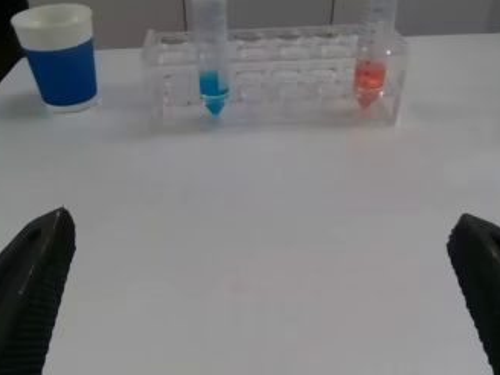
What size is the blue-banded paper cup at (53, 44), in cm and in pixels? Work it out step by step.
Actual size ≈ 10.7 cm
Edge pixels: (50, 4), (58, 110)
Size in pixels = √((58 - 50)² + (110 - 4)²) = 106 px
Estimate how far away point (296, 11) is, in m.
1.300
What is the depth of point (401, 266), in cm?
32.1
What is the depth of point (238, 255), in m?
0.336
